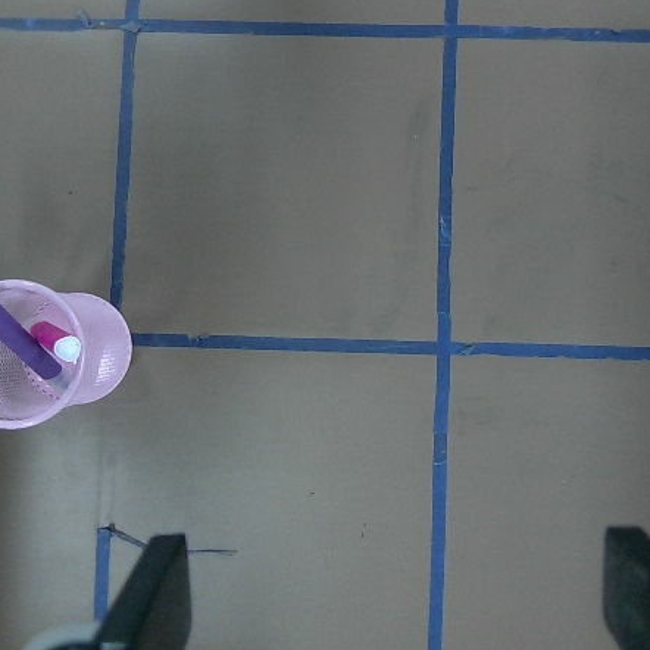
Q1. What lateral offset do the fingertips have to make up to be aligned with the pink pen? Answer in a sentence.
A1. I need to move sideways to line up with the pink pen, and the move is 19.1 centimeters left.

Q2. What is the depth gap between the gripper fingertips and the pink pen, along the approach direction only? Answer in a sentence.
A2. The axial distance from the jaws to the pink pen is 26.7 centimeters.

